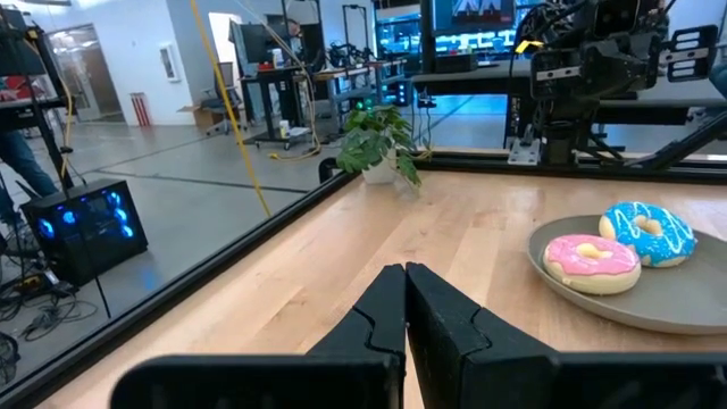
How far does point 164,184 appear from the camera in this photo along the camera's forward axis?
375.4 centimetres

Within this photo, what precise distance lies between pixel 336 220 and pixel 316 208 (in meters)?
0.072

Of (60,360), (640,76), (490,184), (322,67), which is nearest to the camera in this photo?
(60,360)

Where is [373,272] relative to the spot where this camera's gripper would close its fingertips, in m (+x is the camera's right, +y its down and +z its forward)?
(-0.002, 0.058, 0.330)

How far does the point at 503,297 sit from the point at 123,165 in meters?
4.851

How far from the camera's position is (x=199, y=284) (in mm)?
439

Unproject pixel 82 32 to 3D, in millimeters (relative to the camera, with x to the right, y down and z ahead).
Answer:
(-4014, -2480, 5141)

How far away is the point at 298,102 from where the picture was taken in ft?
14.912

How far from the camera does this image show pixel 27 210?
2.072 m

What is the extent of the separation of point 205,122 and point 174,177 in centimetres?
194.7

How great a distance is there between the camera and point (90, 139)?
533.2 cm

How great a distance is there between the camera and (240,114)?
16.499 feet

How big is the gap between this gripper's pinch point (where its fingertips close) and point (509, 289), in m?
0.314

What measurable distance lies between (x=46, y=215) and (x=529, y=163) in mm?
2489

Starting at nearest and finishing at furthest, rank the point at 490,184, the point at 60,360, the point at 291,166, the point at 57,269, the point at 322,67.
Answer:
the point at 60,360 < the point at 490,184 < the point at 57,269 < the point at 291,166 < the point at 322,67

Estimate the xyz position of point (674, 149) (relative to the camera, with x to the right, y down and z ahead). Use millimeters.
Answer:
(494, -94, 583)

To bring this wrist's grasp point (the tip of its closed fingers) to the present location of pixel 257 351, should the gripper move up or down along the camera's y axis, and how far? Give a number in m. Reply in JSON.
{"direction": "down", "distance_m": 0.113}

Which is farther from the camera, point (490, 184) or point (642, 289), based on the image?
point (490, 184)

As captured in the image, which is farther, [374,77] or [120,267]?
[374,77]

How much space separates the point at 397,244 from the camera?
0.497m

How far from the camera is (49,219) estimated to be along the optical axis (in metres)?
2.041

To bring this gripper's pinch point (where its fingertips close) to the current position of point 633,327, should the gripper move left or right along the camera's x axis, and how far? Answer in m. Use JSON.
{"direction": "right", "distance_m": 0.221}

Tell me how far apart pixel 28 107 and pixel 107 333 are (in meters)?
2.675

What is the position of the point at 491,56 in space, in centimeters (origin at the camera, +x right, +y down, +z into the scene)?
(48.5, -58.9, 142.0)

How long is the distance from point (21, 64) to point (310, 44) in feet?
8.894

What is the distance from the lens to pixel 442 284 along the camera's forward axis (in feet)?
0.289

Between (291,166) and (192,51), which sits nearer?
(291,166)
